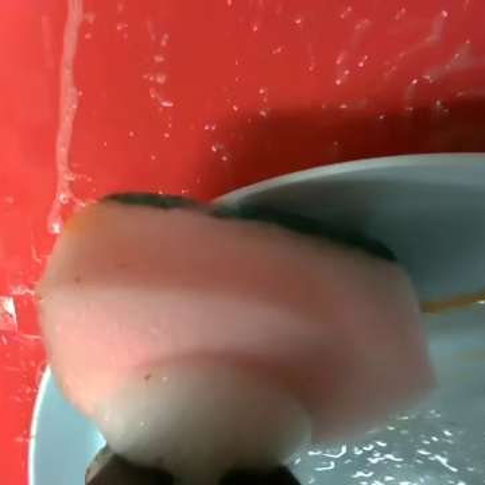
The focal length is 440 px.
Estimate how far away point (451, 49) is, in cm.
7.8
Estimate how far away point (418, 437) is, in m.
0.093
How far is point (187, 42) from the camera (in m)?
0.096
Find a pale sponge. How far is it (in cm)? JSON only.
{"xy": [233, 332], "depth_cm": 7.0}
